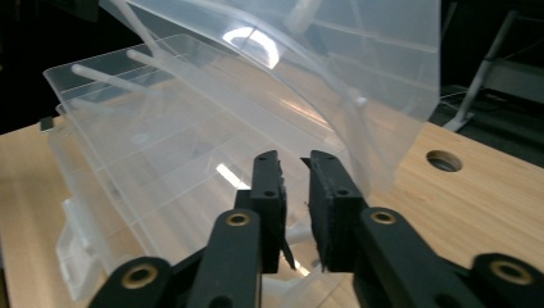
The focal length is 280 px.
the surface at (397, 189) camera range = 372 millimeters
depth reading for the surface at (461, 185) = 375 millimeters
the surface at (53, 157) to the surface at (480, 235) depth separation = 119 millimeters
point-to-point distance the surface at (22, 199)–the surface at (480, 235) = 577 millimeters
